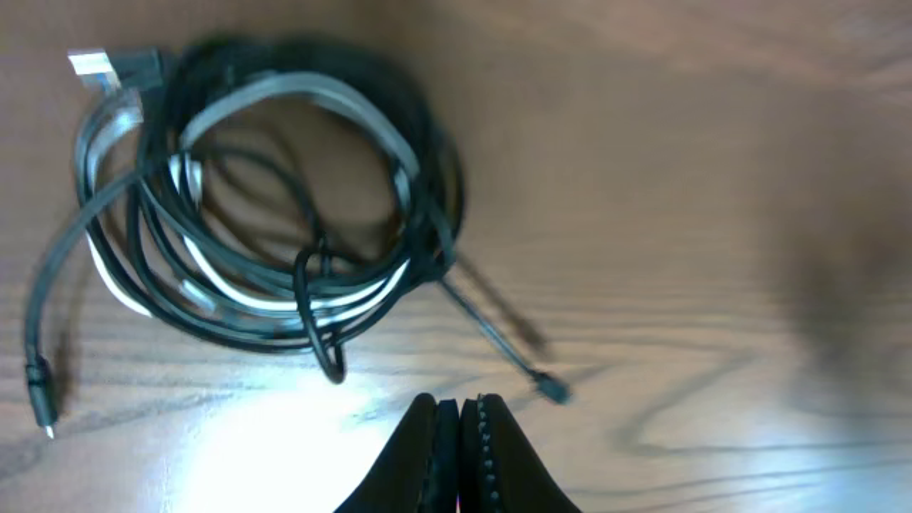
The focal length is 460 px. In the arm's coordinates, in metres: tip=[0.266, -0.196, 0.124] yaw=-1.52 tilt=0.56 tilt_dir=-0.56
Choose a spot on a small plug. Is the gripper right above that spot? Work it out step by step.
Small plug: pixel (39, 379)
Where the gripper would land: (364, 327)
Gap right in the image ≈ -0.127 m
Gap up in the image ≈ -0.017 m
Image right, in the arm's axes = (cos(yaw), sin(yaw)) = (cos(-1.52), sin(-1.52)) = (0.051, -0.999)
Image up, in the arm's axes = (-sin(yaw), cos(yaw)) = (0.999, 0.051)
Move = gap right × image right + gap up × image up = -0.127 × (0.051, -0.999) + (-0.017) × (0.999, 0.051) = (-0.023, 0.126) m
Target = tip + move = (0.266, -0.196) + (-0.023, 0.126) = (0.243, -0.070) m
Length of the move = √((-0.023)² + 0.126²) = 0.128 m
Lined up (within 0.02 m)? 0.128 ≥ 0.02, so no
